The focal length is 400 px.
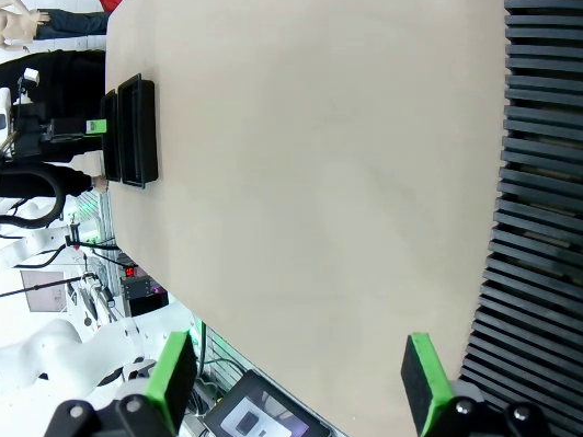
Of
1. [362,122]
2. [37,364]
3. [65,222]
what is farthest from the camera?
[65,222]

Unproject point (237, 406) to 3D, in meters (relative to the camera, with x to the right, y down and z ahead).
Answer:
(-0.105, 0.362, 0.690)

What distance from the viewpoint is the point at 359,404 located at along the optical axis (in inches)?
12.62

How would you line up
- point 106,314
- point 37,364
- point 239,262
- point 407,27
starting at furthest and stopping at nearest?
point 106,314
point 37,364
point 239,262
point 407,27

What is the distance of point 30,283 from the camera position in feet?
7.83

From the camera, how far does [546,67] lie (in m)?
0.15

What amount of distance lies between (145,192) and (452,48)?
609 millimetres

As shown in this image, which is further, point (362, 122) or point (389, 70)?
point (362, 122)

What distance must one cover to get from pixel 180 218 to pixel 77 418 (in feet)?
1.65

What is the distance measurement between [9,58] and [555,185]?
12.013 feet

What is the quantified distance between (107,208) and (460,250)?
181.6 cm

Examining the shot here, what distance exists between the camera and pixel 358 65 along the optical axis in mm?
272

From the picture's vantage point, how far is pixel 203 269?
1.746 feet

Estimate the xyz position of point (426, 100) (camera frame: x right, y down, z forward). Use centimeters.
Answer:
(8.6, -7.6, 23.4)

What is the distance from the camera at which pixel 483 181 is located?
0.693 feet

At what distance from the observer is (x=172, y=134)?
1.816 ft

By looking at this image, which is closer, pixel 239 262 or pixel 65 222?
pixel 239 262

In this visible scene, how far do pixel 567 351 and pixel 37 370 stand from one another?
96.3 centimetres

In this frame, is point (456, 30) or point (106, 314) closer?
point (456, 30)

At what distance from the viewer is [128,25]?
0.69 m

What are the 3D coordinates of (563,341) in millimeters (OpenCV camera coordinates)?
(140, 62, 159)

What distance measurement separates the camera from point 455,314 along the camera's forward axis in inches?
9.34

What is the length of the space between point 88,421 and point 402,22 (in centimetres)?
27.3
